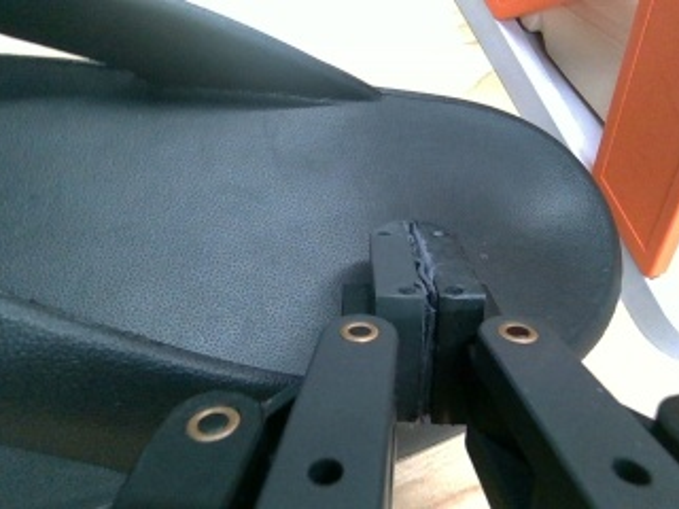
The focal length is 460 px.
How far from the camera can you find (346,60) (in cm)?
16.5

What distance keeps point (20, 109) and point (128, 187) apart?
0.027 meters

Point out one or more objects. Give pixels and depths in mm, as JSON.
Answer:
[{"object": "black sandal", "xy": [234, 213], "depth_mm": 105}]

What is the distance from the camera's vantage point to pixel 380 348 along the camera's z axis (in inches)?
2.68

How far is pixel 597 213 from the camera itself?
11.3cm

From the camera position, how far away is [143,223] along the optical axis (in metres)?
0.101

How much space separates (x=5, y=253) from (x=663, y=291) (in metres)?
0.174

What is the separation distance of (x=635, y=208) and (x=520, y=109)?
58 millimetres

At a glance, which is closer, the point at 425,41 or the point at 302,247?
the point at 302,247

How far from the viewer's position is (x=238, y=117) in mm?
116

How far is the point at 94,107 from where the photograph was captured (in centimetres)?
10.5

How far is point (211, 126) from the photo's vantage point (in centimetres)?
11.2

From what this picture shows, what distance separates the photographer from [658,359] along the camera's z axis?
0.468ft

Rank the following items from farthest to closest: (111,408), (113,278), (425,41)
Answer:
(425,41) → (113,278) → (111,408)

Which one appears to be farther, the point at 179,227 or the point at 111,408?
the point at 179,227

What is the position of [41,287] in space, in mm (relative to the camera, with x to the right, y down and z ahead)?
(-59, 7, 93)

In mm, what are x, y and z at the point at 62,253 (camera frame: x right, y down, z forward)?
(-56, 0, 96)

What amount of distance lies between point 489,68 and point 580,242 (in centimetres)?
10.0
